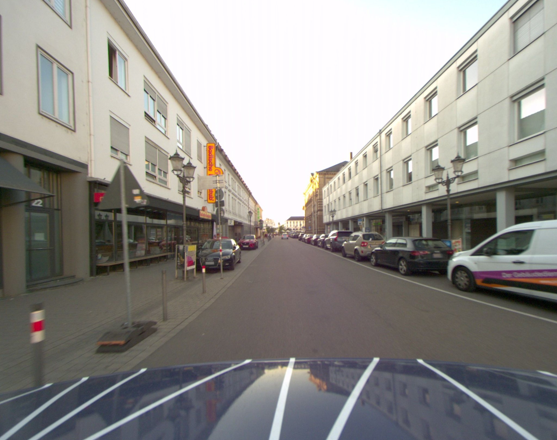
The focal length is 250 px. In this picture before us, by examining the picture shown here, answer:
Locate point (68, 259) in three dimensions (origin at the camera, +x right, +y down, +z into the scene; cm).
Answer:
(-724, 139, 902)

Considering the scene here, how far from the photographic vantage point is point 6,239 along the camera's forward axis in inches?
275

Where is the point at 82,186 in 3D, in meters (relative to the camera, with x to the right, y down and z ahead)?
(-6.94, -1.16, 9.39)

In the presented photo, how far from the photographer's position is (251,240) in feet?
82.3

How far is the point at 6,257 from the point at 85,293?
77.9 inches

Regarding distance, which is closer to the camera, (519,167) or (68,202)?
(68,202)

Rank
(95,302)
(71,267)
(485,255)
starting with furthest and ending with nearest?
(71,267)
(95,302)
(485,255)

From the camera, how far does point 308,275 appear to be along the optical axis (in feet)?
32.0

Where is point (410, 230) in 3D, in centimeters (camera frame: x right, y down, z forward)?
(1377, 111, 2478)

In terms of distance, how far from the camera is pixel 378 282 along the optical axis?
7958 mm

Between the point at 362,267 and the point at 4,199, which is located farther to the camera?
the point at 362,267

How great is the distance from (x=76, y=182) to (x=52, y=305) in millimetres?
4559

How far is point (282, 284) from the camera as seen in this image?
8.21m

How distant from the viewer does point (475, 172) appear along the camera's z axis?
12489mm

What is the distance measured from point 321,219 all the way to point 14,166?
5971 centimetres

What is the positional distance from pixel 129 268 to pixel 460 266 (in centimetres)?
1330

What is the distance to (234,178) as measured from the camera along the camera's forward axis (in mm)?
39813

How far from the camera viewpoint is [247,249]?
87.0ft

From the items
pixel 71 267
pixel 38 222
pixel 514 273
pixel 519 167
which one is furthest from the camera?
pixel 519 167

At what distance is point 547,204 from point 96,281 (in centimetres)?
2800

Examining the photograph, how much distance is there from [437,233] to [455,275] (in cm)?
1635

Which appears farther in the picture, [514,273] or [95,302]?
[95,302]

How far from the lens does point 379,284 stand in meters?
7.68
